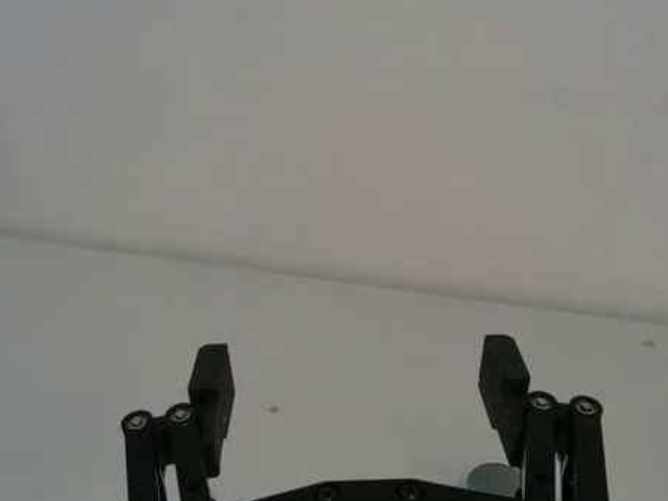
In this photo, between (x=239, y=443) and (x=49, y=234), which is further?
(x=49, y=234)

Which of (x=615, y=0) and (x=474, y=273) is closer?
(x=615, y=0)

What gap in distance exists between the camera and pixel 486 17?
13.93 inches

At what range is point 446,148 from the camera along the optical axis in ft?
1.309

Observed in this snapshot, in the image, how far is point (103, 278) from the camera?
17.48 inches

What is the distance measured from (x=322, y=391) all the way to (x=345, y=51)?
0.709 feet

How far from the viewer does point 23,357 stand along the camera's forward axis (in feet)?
1.184

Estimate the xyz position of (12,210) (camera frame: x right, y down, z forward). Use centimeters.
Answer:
(-28.0, -3.4, 51.0)

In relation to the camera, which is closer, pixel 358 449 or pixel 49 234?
pixel 358 449

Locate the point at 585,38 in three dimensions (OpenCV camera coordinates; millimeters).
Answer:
(146, -123, 346)

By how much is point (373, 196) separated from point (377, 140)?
0.042 metres

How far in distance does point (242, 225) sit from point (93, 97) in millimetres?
145

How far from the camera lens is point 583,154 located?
37.7cm

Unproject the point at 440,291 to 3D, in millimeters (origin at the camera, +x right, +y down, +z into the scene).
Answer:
(83, 32, 455)

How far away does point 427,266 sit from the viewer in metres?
0.449

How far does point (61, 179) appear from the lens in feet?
1.589

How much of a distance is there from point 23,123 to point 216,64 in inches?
6.95

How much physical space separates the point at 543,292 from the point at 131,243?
336mm

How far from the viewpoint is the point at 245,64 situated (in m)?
0.405

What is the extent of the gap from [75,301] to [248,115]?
0.595 feet

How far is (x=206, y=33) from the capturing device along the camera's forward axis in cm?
40.0
